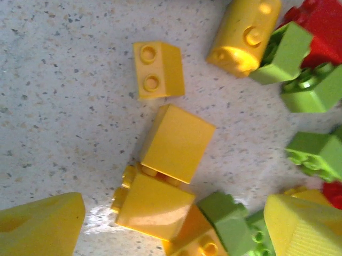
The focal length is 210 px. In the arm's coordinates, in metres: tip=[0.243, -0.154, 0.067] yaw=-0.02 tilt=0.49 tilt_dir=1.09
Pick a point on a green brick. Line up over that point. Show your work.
Green brick: pixel (227, 209)
Spot straight below the gripper: (162, 185)
Gap right in the picture ≈ 0.044 m
Gap up in the picture ≈ -0.022 m
Picture right, in the arm's axes = (cos(yaw), sin(yaw)) = (cos(-0.02), sin(-0.02)) = (1.000, -0.020)
Picture up, in the arm's axes = (-sin(yaw), cos(yaw)) = (0.020, 1.000)
Move = gap right * picture right + gap up * picture up = 0.044 * (1.000, -0.020) + (-0.022) * (0.020, 1.000) = (0.044, -0.023) m
Goal = tip + move = (0.243, -0.154) + (0.044, -0.023) = (0.287, -0.177) m
Length of the move = sqrt(0.044^2 + (-0.023)^2) = 0.050 m
Lined up already (within 0.02 m)? 0.050 >= 0.02, so no
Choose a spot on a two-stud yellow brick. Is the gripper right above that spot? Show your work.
Two-stud yellow brick: pixel (156, 70)
Spot straight below the gripper: (162, 185)
Gap right in the picture ≈ -0.003 m
Gap up in the picture ≈ 0.066 m
Picture right, in the arm's axes = (cos(yaw), sin(yaw)) = (cos(-0.02), sin(-0.02)) = (1.000, -0.020)
Picture up, in the arm's axes = (-sin(yaw), cos(yaw)) = (0.020, 1.000)
Move = gap right * picture right + gap up * picture up = -0.003 * (1.000, -0.020) + 0.066 * (0.020, 1.000) = (-0.002, 0.066) m
Goal = tip + move = (0.243, -0.154) + (-0.002, 0.066) = (0.241, -0.088) m
Length of the move = sqrt((-0.002)^2 + 0.066^2) = 0.066 m
Lined up (within 0.02 m)? 0.066 >= 0.02, so no
